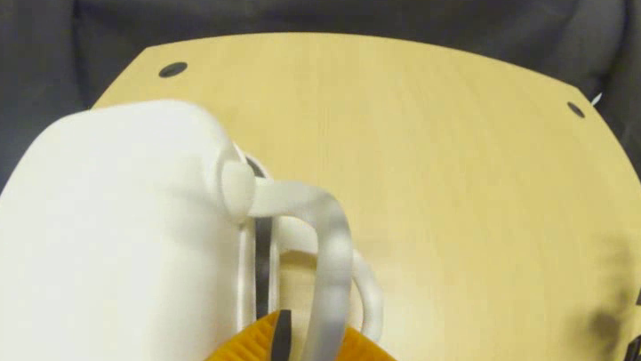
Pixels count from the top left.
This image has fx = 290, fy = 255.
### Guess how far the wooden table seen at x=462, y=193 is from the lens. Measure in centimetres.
34.5 cm

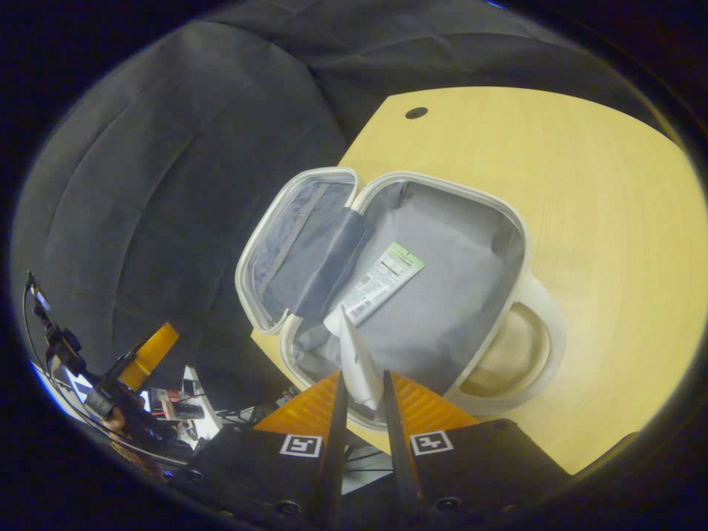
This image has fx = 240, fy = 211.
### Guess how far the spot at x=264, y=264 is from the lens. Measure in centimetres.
40.7 cm

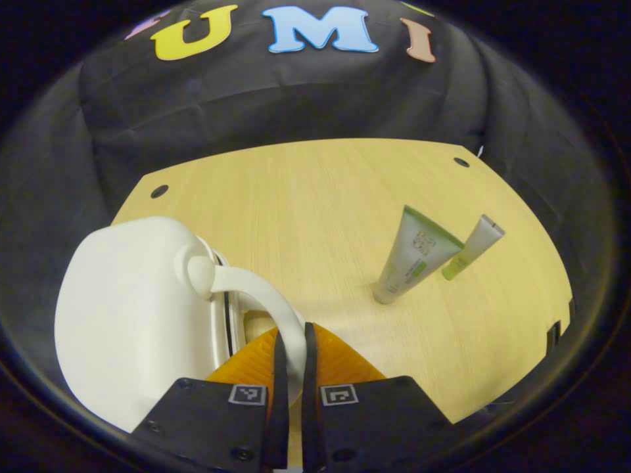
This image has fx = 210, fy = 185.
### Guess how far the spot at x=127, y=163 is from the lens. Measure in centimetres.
65.4 cm

